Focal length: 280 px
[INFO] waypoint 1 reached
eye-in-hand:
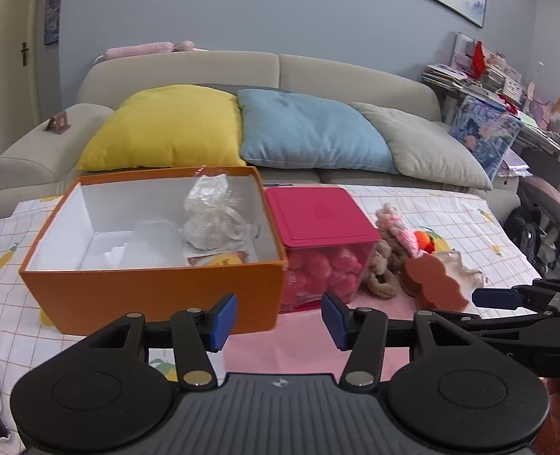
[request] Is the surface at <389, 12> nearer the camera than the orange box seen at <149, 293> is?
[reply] No
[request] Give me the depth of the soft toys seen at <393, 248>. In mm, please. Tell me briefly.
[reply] Depth: 413 mm.
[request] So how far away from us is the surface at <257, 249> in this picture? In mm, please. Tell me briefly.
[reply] About 407 mm from the camera.
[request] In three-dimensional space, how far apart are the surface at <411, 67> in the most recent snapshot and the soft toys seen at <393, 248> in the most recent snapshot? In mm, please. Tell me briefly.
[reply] That's roughly 1534 mm.
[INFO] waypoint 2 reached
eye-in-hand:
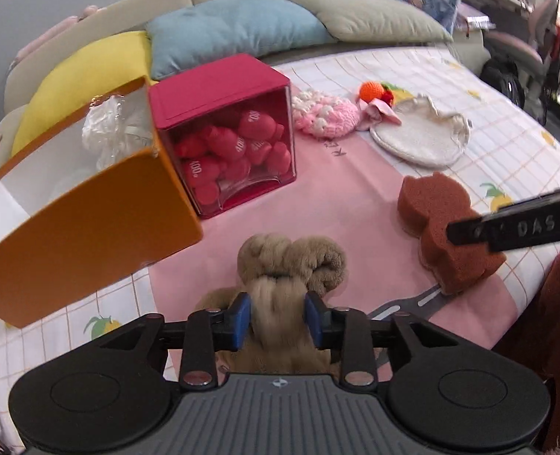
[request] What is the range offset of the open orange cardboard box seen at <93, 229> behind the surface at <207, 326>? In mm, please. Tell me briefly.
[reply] Around 104 mm deeper.
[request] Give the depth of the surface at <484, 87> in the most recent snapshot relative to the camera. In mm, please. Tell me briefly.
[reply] 445 mm.
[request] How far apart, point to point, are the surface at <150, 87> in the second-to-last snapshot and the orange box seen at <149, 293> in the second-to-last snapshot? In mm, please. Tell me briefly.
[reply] I get 1147 mm.
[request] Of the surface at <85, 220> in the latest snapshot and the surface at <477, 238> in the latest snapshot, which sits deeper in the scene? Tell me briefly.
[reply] The surface at <85, 220> in the latest snapshot.
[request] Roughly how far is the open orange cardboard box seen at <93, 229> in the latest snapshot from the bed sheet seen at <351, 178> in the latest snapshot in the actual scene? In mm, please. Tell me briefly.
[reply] 261 mm or so.
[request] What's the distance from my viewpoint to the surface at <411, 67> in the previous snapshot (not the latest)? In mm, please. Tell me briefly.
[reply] Close to 1355 mm.
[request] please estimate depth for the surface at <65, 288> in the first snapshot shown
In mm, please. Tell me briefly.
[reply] Roughly 211 mm.
